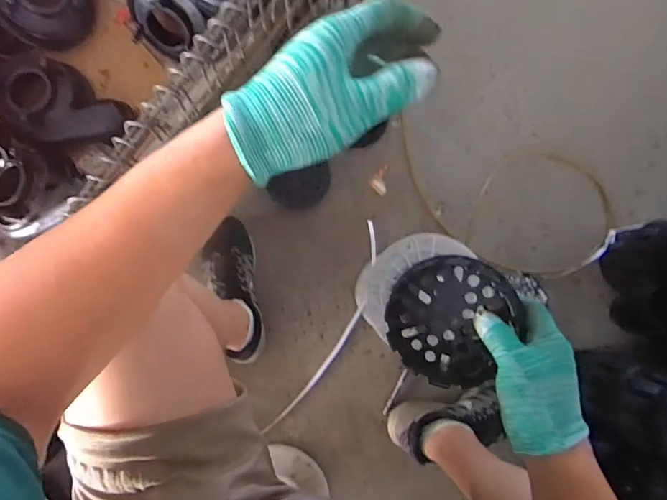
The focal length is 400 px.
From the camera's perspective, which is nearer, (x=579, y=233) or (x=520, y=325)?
(x=520, y=325)

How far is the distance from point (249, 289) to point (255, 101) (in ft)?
1.803

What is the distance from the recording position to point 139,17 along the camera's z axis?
1.978 feet

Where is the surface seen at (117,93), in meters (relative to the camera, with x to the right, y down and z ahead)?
(-0.369, -0.267, 0.665)

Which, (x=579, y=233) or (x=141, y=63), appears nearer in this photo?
(x=141, y=63)

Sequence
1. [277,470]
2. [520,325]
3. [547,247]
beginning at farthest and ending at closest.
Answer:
[547,247]
[277,470]
[520,325]

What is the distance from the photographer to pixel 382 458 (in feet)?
2.643

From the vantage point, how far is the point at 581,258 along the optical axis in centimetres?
86.3

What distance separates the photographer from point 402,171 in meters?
0.860

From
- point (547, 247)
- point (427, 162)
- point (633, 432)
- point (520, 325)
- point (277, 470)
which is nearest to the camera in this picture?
point (520, 325)

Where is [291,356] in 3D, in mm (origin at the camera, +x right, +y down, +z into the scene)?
(-88, 217, 818)

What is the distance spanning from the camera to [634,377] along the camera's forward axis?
69.5cm

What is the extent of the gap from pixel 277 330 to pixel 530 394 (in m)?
0.550

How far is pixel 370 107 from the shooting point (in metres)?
0.243

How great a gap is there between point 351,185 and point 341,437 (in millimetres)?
517

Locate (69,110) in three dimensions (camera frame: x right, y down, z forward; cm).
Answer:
(-42.3, -22.3, 61.7)

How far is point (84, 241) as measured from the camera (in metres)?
0.226

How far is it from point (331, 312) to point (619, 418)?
1.657 ft

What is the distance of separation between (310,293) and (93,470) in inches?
20.87

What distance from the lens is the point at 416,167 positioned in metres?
0.965

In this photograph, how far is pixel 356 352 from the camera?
2.759 ft

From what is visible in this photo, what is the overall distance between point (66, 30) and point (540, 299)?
100.7 centimetres
